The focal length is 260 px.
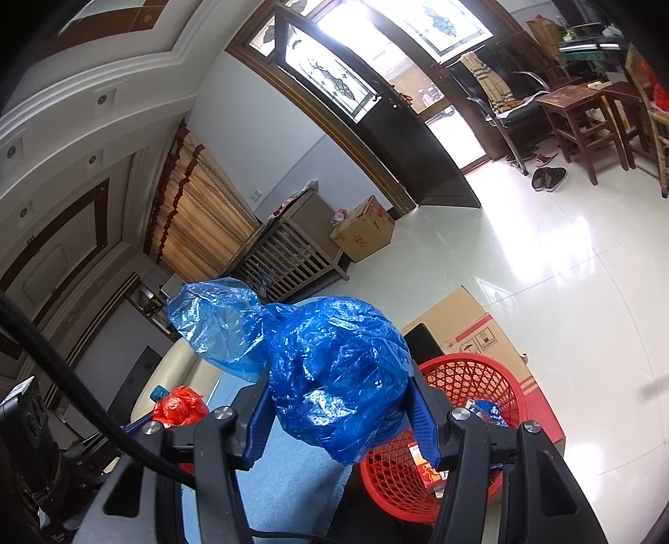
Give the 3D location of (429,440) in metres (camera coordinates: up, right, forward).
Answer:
(-0.047, 0.030, 0.070)

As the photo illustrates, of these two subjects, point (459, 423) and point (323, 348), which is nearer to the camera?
point (459, 423)

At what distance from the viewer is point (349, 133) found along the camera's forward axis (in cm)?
214.8

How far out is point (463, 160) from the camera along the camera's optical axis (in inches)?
86.70

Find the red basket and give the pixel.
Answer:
[481, 377]

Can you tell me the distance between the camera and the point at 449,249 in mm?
1578

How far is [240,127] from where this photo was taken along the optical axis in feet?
7.619

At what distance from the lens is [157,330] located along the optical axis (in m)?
3.999

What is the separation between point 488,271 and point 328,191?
78.88 inches

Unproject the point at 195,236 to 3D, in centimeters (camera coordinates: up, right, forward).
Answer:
(92.1, -230.8, 359.6)

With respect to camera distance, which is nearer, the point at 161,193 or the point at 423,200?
the point at 423,200

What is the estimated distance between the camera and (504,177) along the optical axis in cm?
157.3

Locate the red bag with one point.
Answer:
(180,408)

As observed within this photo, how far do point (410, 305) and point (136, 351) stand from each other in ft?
15.660

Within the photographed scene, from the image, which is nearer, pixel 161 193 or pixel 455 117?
pixel 455 117

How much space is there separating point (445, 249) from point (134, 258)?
5.442 m

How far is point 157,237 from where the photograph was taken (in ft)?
12.698

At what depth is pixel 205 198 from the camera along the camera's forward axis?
9.981 feet

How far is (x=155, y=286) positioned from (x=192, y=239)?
5.127 ft
